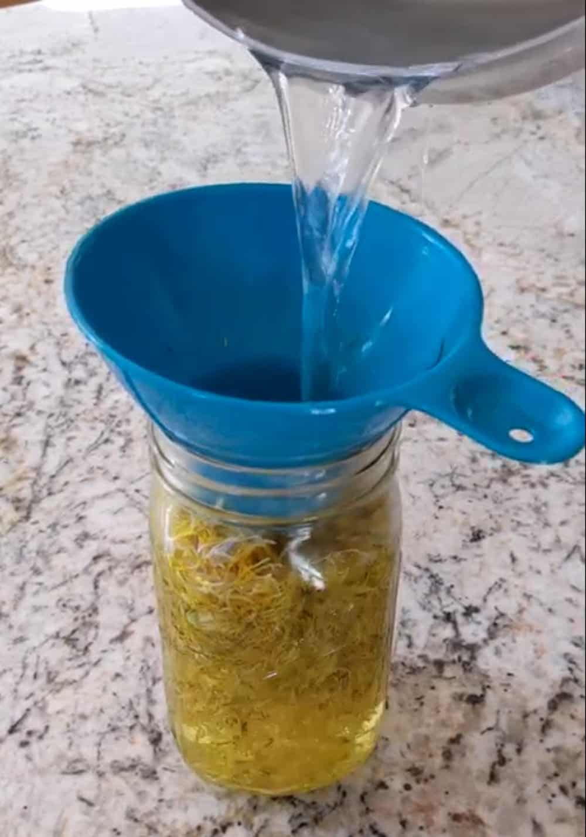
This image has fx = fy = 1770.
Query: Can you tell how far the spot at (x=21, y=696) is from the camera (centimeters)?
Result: About 78 cm from the camera.
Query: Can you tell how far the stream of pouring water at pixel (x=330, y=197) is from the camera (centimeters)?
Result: About 69 cm from the camera.
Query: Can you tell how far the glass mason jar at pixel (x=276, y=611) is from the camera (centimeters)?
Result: About 68 cm from the camera.
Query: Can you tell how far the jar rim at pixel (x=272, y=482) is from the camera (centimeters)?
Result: About 64 cm from the camera.
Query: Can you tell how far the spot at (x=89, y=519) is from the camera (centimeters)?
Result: About 86 cm from the camera.
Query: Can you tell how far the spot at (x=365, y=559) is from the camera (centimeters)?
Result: About 69 cm from the camera.
